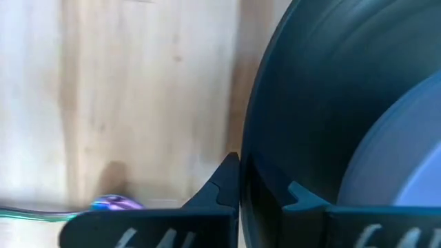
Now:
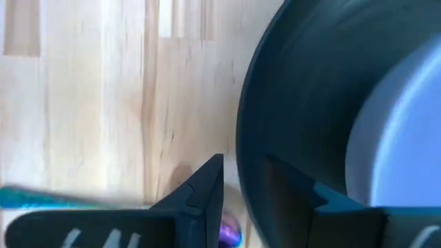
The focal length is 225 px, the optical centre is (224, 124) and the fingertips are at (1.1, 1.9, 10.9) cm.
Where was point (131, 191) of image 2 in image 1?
[51, 194]
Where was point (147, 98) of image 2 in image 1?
[68, 79]
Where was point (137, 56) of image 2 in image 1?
[53, 22]
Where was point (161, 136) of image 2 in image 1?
[87, 126]
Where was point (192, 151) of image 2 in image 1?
[126, 146]
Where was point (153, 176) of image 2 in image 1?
[79, 176]
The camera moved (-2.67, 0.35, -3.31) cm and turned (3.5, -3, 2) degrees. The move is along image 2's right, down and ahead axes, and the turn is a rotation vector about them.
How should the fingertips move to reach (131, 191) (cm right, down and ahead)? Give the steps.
Match in image 1: (51, 194)
Lens distortion: small
Corrected for the turn = (51, 194) rotated by (-3.5, 3, -2) degrees = (68, 212)
Shift in x = 68 - 131 = -63 px
Pixels from centre = 68 - 224 = -156 px
Depth = (focal length × move right - pixels from centre × move ahead) / shift = (225 × (-2.67) - (-156) × (-3.31)) / (-63) = (-600.75 - 516.36) / (-63) = -1117.11 / (-63) = 17.7 cm
Right of the camera = (x - centre x) × depth / focal length = (131 - 224) × 17.7 / 225 = -7.3 cm
Down from the camera = (y - centre y) × depth / focal length = (191 - 124) × 17.7 / 225 = 5.3 cm
From the fingertips = (right, down, depth) - fingertips = (-7.3, 5.3, 17.7) - (1.1, 1.9, 10.9) = (-8.4, 3.4, 6.8) cm
Would the fingertips close on that exact spot? no
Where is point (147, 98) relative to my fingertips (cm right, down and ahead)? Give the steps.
Match in image 1: (68, 79)
Lens distortion: small
Corrected for the turn = (68, 79) rotated by (-3.5, 3, -2) degrees = (85, 99)
Shift in x = 85 - 147 = -62 px
Pixels from centre = 85 - 224 = -139 px
Depth = (focal length × move right - pixels from centre × move ahead) / shift = (225 × (-2.67) - (-139) × (-3.31)) / (-62) = (-600.75 - 460.09) / (-62) = -1060.84 / (-62) = 17.1 cm
Right of the camera = (x - centre x) × depth / focal length = (147 - 224) × 17.1 / 225 = -5.9 cm
Down from the camera = (y - centre y) × depth / focal length = (98 - 124) × 17.1 / 225 = -2.0 cm
From the fingertips = (right, down, depth) - fingertips = (-5.9, -2.0, 17.1) - (1.1, 1.9, 10.9) = (-7.0, -3.9, 6.2) cm
Would the fingertips close on that exact spot? no
